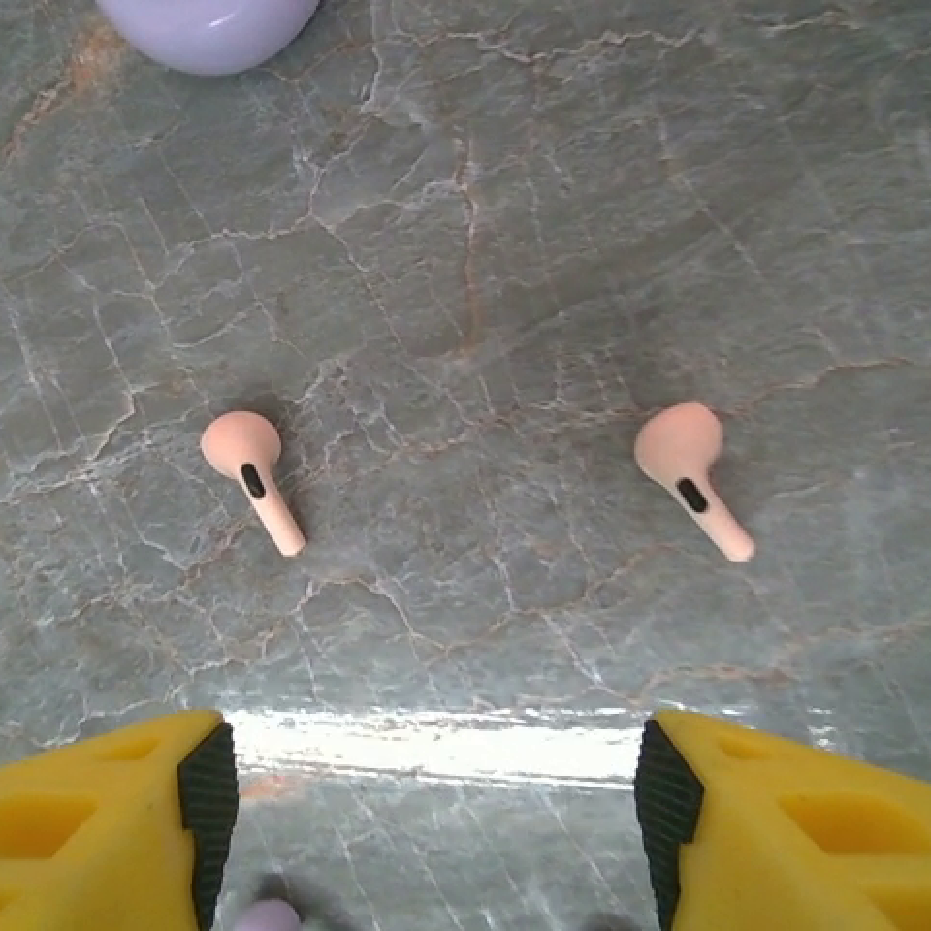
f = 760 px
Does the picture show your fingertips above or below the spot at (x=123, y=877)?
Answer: Above.
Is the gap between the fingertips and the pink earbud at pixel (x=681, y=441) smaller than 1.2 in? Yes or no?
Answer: No.
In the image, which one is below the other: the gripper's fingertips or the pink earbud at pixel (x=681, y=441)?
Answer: The gripper's fingertips.
